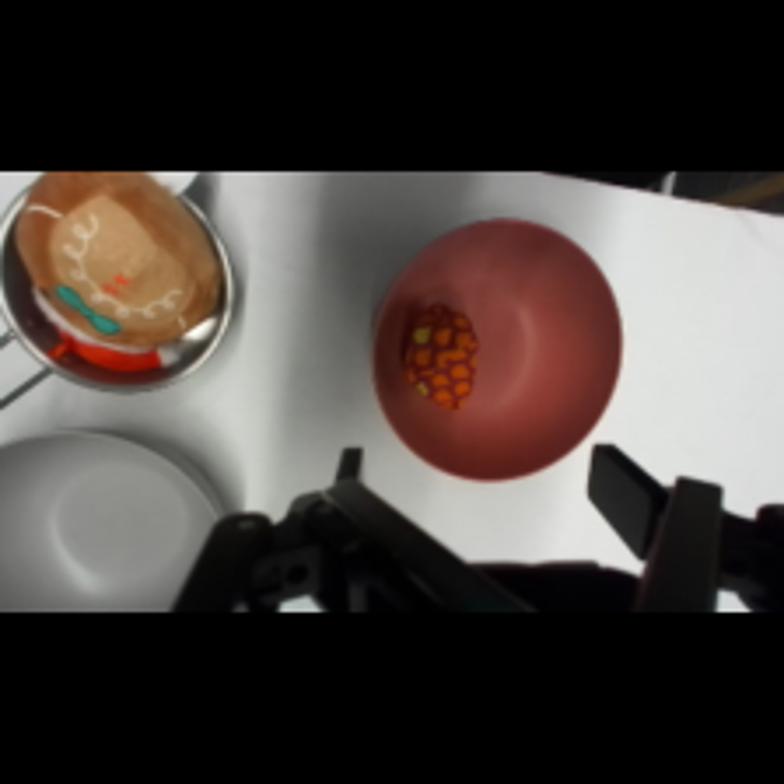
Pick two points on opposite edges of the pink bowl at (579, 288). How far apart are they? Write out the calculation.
Real size: about 17.4 cm
Opposite edges: (498, 222), (498, 477)
Size in the image = 477 - 222 = 255 px
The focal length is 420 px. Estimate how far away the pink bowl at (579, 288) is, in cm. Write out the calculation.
Distance from the camera = focal length * real size / size in the image = 420 * 17.4 / 255 = 28.7 cm
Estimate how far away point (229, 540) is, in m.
0.095
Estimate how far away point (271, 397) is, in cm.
32.1
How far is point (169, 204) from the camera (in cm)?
22.8
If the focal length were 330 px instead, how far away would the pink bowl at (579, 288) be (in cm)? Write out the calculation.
Distance from the camera = focal length * real size / size in the image = 330 * 17.4 / 255 = 22.5 cm
